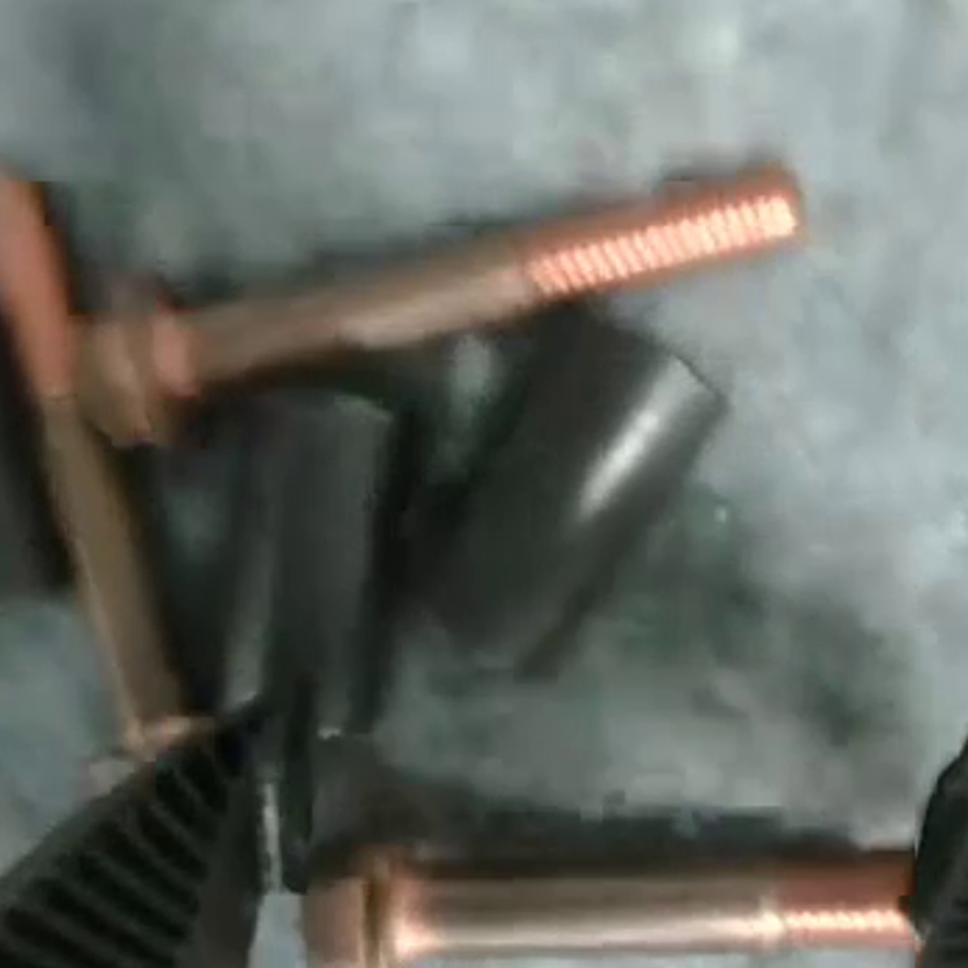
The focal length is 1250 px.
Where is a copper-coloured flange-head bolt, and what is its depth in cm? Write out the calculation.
Pixel: (146, 361)
Endpoints: (78, 391), (802, 227)
Size in the image = √((802 − 78)² + (391 − 227)²) = 742 px
True size ≈ 7.5 cm
Depth = focal length × true size ÷ size in the image = 1250 × 7.5 ÷ 742 = 12.6 cm
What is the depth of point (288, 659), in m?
0.126
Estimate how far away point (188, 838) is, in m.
0.102
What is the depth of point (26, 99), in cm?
14.3
